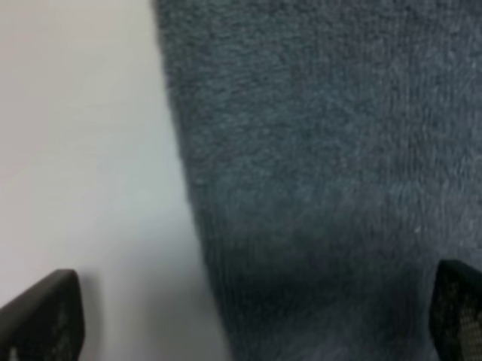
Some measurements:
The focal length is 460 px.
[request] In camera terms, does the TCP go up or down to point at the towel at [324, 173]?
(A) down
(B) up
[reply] B
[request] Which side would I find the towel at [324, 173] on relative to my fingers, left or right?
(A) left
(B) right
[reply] B
